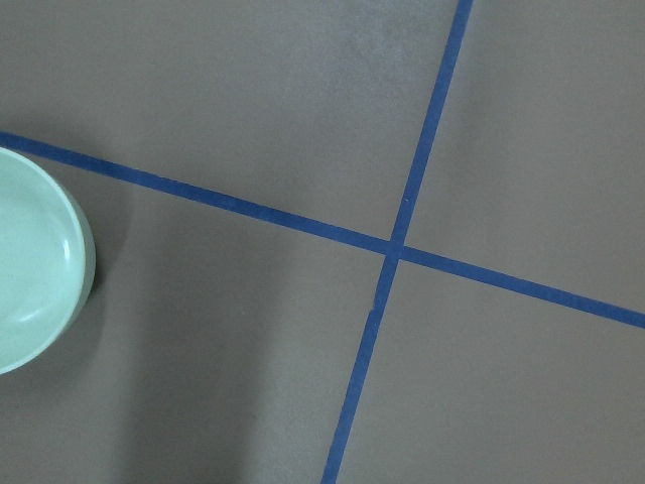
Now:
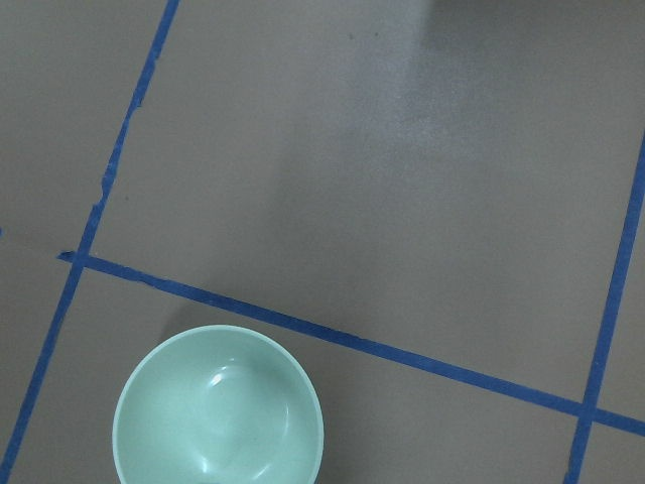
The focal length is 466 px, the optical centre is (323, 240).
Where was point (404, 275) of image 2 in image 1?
[202, 105]
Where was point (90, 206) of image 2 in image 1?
out of view
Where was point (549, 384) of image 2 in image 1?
[353, 219]
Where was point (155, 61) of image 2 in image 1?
out of view
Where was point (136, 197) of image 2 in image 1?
out of view
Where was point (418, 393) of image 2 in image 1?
[215, 231]
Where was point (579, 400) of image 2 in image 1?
[383, 235]
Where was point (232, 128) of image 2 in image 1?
out of view
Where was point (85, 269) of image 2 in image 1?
out of view
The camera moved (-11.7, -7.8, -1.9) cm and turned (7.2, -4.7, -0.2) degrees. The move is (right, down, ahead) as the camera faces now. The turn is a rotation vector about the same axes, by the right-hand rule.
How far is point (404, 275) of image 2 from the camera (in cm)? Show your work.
Match in image 1: (202, 105)
Lens distortion: small
With the camera's turn undone = (202, 105) rotated by (-7.2, 4.7, 0.2) degrees = (245, 168)
Parallax in x = 245 - 404 = -159 px
Pixels from centre = 245 - 323 = -78 px
Depth = (focal length * move right - pixels from centre * move ahead) / parallax = (466 * (-11.7) - (-78) * (-1.9)) / (-159) = (-5452.2 - 148.2) / (-159) = -5600.4 / (-159) = 35.2 cm
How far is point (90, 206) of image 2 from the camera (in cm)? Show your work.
Match in image 1: out of view, so can't triangulate
Estimated depth ≈ 37.3 cm
